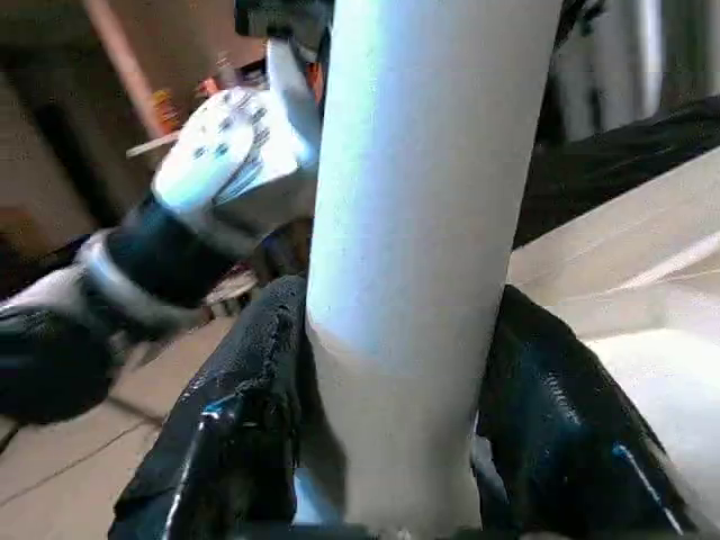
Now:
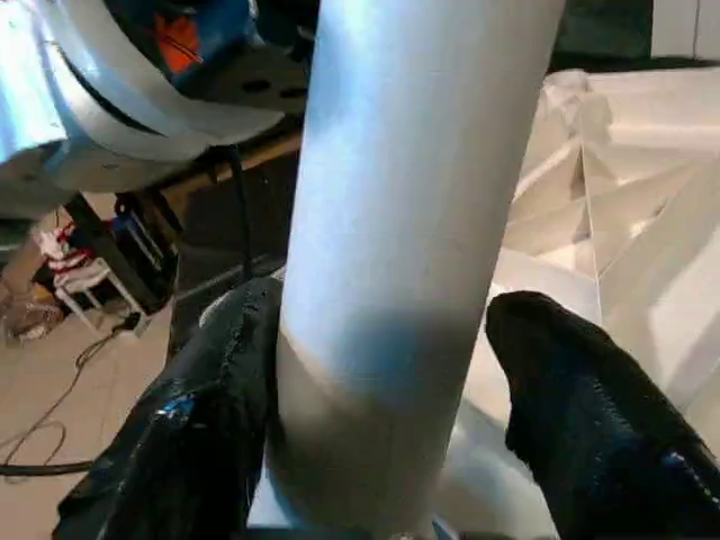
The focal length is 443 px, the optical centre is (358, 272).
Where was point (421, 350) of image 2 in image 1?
moved
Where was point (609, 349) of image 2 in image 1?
on the gripper
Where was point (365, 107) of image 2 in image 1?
moved
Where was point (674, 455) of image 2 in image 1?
on the gripper
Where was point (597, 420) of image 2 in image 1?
on the gripper
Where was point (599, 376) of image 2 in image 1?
on the gripper
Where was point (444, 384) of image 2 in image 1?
on the gripper
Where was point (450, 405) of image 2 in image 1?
on the gripper
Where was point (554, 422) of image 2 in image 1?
on the gripper
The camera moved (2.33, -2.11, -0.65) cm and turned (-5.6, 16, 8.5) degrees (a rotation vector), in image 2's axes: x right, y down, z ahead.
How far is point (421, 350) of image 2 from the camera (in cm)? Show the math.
In image 1: it moved, so can't triangulate
Depth by eye ≈ 7.6 cm
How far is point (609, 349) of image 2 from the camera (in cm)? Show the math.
In image 1: it moves with the camera, so can't triangulate
Depth by eye ≈ 7.5 cm
